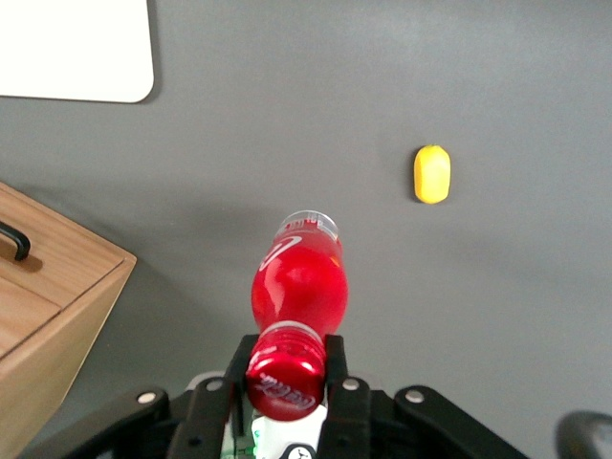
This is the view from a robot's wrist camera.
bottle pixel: (296,287)
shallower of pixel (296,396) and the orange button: not found
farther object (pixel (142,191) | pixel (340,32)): pixel (142,191)
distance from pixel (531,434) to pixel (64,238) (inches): 35.9
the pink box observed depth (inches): pink box not visible
